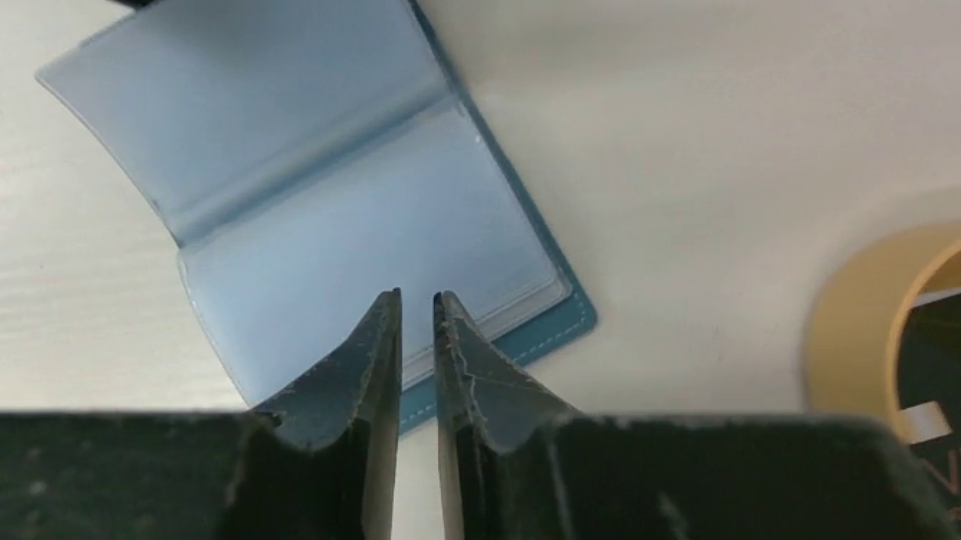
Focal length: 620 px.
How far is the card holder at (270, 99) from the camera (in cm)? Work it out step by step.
Actual span ≈ 10.6 cm
Opposite edges: (184, 277), (472, 103)
Span in the image = sqrt((472 - 184)^2 + (277 - 103)^2) = 336 px
Distance from the camera = focal length * actual span / span in the image = 620 * 10.6 / 336 = 19.6 cm
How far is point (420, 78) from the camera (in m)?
0.187
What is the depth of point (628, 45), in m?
0.191
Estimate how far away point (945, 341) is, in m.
0.162
